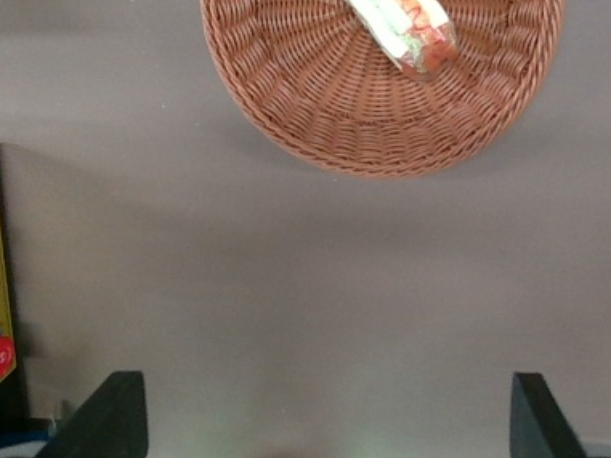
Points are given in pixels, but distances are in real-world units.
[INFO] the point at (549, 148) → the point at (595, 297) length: 16 centimetres
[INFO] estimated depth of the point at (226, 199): 63 centimetres
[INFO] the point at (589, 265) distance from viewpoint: 59 centimetres
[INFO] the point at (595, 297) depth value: 60 centimetres
